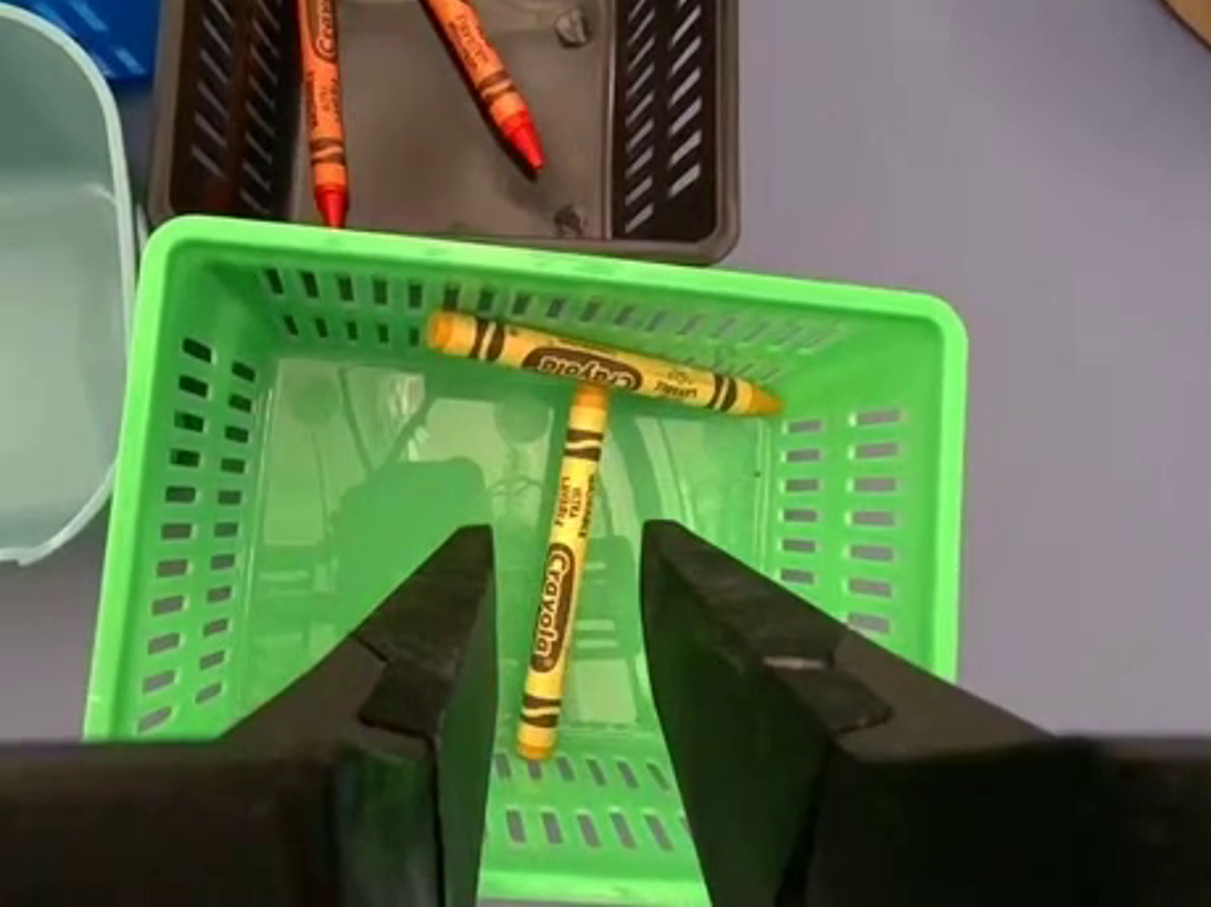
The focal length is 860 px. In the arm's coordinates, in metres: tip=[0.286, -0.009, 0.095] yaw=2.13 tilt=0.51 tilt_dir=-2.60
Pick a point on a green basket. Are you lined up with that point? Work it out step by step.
Green basket: pixel (323, 444)
Where the gripper would land: (521, 568)
Error right in the image ≈ -0.048 m
Error up in the image ≈ 0.029 m
Image right, in the arm's axes = (cos(yaw), sin(yaw)) = (cos(2.13), sin(2.13)) = (-0.531, 0.848)
Image up, in the arm's axes = (-sin(yaw), cos(yaw)) = (-0.848, -0.531)
Move = error right × image right + error up × image up = -0.048 × (-0.531, 0.848) + 0.029 × (-0.848, -0.531) = (0.001, -0.056) m
Goal = tip + move = (0.286, -0.009) + (0.001, -0.056) = (0.287, -0.065) m
Length of the move = √(0.001² + (-0.056)²) = 0.056 m
Lined up (within 0.02 m)? 0.056 ≥ 0.02, so no
